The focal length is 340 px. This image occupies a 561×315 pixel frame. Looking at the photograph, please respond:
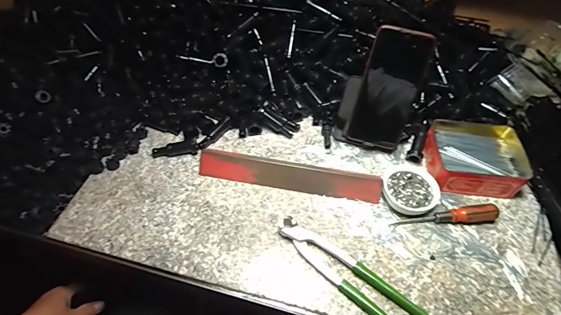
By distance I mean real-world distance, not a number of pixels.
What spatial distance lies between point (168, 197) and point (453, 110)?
45.8 cm

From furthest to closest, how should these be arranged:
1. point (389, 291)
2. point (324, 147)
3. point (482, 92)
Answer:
point (482, 92) → point (324, 147) → point (389, 291)

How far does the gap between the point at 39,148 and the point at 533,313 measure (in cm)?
68.6

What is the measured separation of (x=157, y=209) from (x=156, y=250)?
60 mm

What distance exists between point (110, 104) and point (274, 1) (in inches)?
13.09

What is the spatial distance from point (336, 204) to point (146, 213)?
261mm

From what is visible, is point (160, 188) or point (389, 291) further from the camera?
point (160, 188)

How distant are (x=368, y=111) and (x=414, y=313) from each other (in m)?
0.721

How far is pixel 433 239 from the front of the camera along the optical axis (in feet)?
1.460

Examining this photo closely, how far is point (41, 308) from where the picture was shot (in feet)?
1.582

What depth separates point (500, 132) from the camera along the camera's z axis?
0.517 m

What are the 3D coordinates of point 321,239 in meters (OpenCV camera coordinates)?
(0.052, 0.105, 0.431)

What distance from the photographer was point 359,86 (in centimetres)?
49.3

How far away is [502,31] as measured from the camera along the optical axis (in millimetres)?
665

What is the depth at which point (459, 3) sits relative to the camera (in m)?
0.652

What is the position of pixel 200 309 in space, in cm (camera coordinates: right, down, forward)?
(-21.7, 41.2, 91.9)

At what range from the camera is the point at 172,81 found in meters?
0.583

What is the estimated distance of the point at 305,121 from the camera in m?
0.573

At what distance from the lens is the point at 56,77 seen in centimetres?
55.9

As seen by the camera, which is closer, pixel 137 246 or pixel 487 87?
pixel 137 246

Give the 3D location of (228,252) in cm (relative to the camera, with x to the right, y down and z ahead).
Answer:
(-6.6, 12.0, 42.9)

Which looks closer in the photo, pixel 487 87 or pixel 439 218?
pixel 439 218

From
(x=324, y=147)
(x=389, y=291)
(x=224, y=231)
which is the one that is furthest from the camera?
(x=324, y=147)
